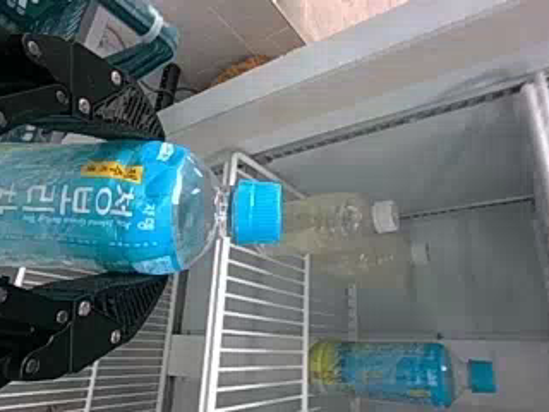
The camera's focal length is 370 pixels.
range to pixel (536, 282) (centimeters): 50.3
depth at pixel (446, 110) (centimeters): 33.4
pixel (119, 203) camera range (centimeters): 15.8
measured depth of pixel (78, 260) (centimeters): 16.9
